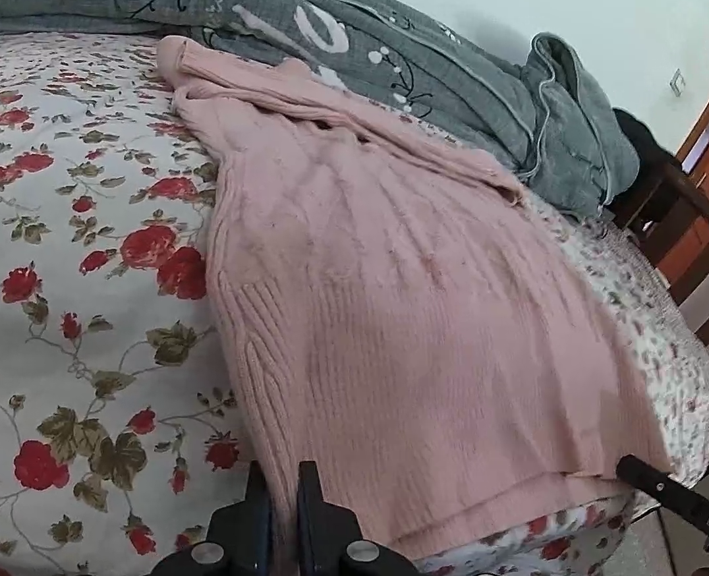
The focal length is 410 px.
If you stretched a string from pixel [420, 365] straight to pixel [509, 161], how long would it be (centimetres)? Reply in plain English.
The real-world distance between pixel [420, 365] and pixel [509, 161] is approximately 69.9 cm.
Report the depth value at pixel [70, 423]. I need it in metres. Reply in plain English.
Measured from the camera, pixel [70, 423] is 0.098 m away.
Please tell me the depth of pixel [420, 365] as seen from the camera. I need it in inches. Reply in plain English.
Pixel [420, 365] sits 6.1 in from the camera.
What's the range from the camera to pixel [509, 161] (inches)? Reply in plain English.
From the lens, pixel [509, 161] is about 28.7 in away.
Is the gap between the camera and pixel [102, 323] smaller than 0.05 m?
nope
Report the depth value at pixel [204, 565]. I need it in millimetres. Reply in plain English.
The estimated depth of pixel [204, 565] from the camera is 59 mm.
